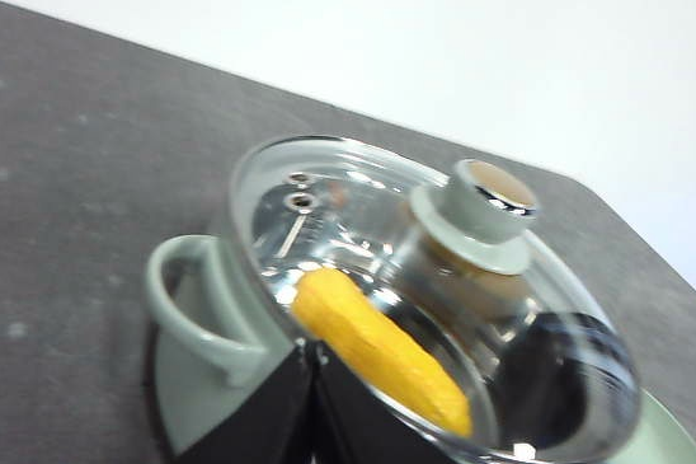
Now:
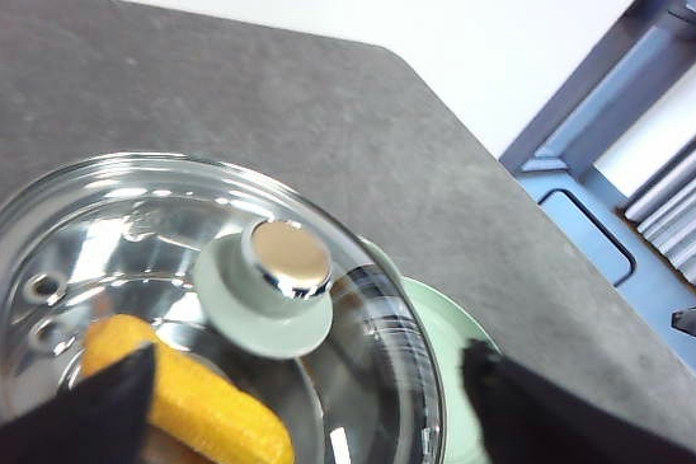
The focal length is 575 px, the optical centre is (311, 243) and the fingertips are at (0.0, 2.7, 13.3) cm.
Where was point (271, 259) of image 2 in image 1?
[486, 183]
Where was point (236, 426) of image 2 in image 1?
[418, 372]
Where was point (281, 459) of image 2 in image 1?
[459, 419]
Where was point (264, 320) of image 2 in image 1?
[468, 238]
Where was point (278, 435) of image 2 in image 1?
[455, 395]
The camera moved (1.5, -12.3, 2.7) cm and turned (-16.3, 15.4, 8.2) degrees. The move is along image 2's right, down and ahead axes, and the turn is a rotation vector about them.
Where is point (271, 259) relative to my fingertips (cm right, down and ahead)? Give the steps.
Same point in image 1: (486, 183)
Lens distortion: small
With the camera's turn undone = (486, 183) rotated by (16.3, -15.4, -8.2) degrees = (310, -1)
Shift in y = -1 - 259 = -260 px
Pixels from centre = -1 - 243 = -244 px
Depth = (focal length * move down - pixels from centre * move ahead) / shift = (575 * (-12.3) - (-244) * 2.7) / (-260) = (-7072.5 - (-658.8)) / (-260) = -6413.7 / (-260) = 24.7 cm
Right of the camera = (x - centre x) * depth / focal length = (271 - 311) * 24.7 / 575 = -1.7 cm
Down from the camera = (y - centre y) * depth / focal length = (259 - 243) * 24.7 / 575 = 0.7 cm
From the fingertips = (right, down, depth) - fingertips = (-1.7, 0.7, 24.7) - (0.0, 2.7, 13.3) = (-1.7, -2.0, 11.4) cm
Between the fingers? no
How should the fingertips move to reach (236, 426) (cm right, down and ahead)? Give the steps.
Same point in image 1: (418, 372)
Lens distortion: small
With the camera's turn undone = (418, 372) rotated by (16.3, -15.4, -8.2) degrees = (266, 200)
Shift in y = 200 - 426 = -226 px
Pixels from centre = 200 - 243 = -43 px
Depth = (focal length * move down - pixels from centre * move ahead) / shift = (575 * (-12.3) - (-43) * 2.7) / (-226) = (-7072.5 - (-116.1)) / (-226) = -6956.4 / (-226) = 30.8 cm
Right of the camera = (x - centre x) * depth / focal length = (236 - 311) * 30.8 / 575 = -4.0 cm
Down from the camera = (y - centre y) * depth / focal length = (426 - 243) * 30.8 / 575 = 9.8 cm
From the fingertips = (right, down, depth) - fingertips = (-4.0, 9.8, 30.8) - (0.0, 2.7, 13.3) = (-4.0, 7.1, 17.5) cm
Between the fingers? no
